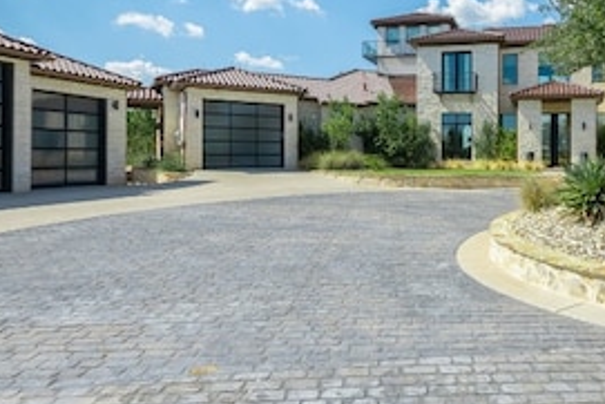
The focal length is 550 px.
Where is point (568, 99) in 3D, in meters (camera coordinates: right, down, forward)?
(12.05, -4.61, 22.65)

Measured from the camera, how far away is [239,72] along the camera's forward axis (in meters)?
28.1

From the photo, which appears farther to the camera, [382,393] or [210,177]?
[210,177]

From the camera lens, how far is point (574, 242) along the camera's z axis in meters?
6.39

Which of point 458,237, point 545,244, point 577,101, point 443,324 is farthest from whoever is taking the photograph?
point 577,101

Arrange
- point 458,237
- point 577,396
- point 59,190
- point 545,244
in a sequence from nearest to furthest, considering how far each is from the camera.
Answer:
point 577,396 < point 545,244 < point 458,237 < point 59,190

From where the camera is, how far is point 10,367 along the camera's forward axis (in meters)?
4.98

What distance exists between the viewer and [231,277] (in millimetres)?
7262

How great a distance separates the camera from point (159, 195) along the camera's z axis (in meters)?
17.2

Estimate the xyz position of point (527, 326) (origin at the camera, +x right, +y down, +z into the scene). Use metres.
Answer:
(2.10, 1.17, 4.91)

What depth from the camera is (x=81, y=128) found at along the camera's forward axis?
21.2 m

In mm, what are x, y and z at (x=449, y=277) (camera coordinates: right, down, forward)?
(1862, 935, 6736)

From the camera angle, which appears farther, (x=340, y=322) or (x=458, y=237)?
(x=458, y=237)

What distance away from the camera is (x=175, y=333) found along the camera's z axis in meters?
5.43

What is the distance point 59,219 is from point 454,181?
36.4ft

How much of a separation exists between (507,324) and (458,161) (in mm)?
22292

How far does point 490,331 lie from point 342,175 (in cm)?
1700

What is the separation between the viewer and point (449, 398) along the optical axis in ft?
12.3

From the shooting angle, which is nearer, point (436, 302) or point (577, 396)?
point (577, 396)

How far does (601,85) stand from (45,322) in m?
25.9

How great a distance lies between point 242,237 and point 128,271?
2.38 m

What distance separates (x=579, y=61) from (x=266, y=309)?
5863mm

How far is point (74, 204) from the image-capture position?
1520 cm
